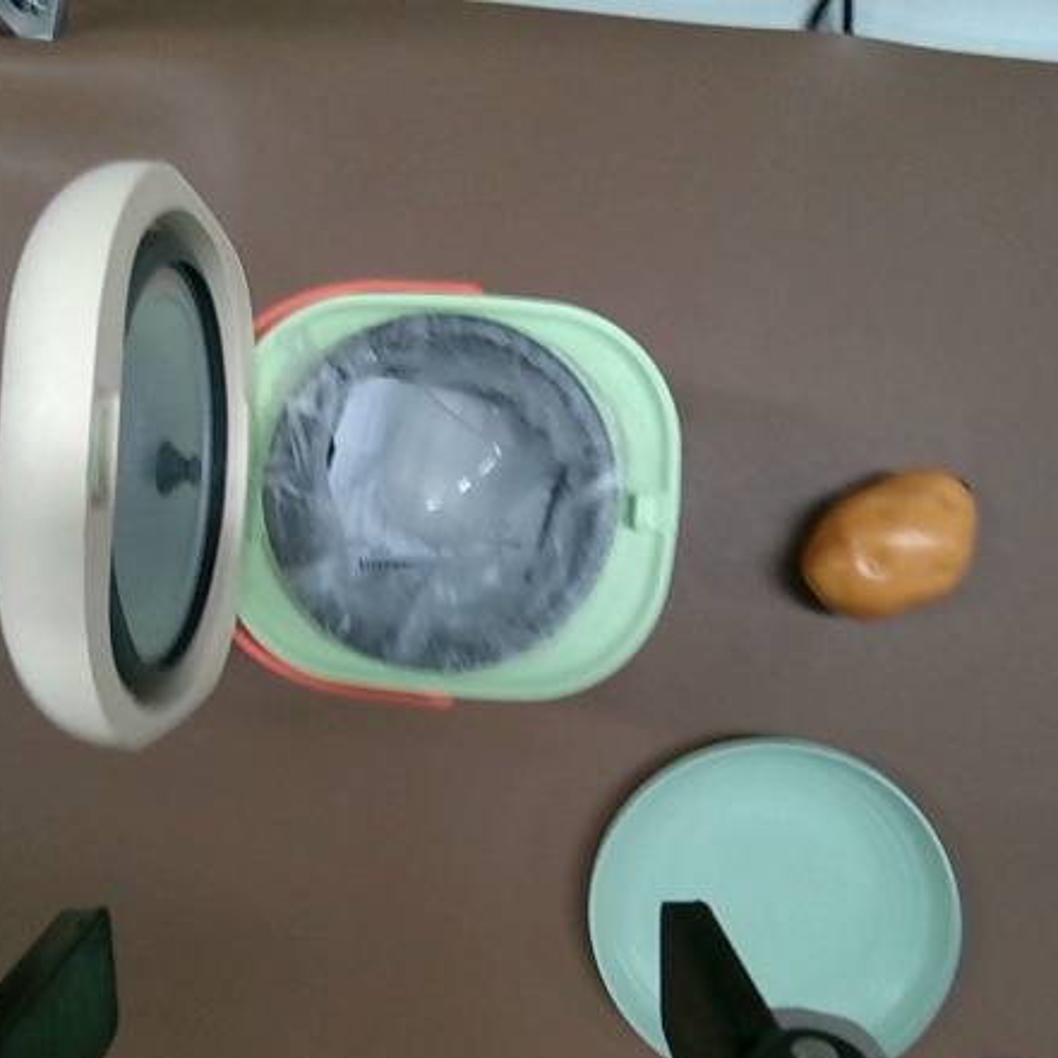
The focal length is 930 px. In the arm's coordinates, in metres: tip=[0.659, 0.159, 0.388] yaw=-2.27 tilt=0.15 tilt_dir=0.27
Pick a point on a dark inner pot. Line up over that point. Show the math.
Dark inner pot: at (433, 517)
Where the gripper would land: (498, 686)
Error right in the image ≈ -0.023 m
Error up in the image ≈ 0.067 m
Image right, in the arm's axes = (cos(yaw), sin(yaw)) = (cos(-2.27), sin(-2.27)) = (-0.644, -0.765)
Image up, in the arm's axes = (-sin(yaw), cos(yaw)) = (0.765, -0.644)
Move = error right × image right + error up × image up = -0.023 × (-0.644, -0.765) + 0.067 × (0.765, -0.644) = (0.066, -0.026) m
New position = tip + move = (0.659, 0.159) + (0.066, -0.026) = (0.725, 0.133) m
Distance to move = √(0.066² + (-0.026)²) = 0.071 m
Lined up to begin with (within 0.02 m)? 0.071 ≥ 0.02, so no
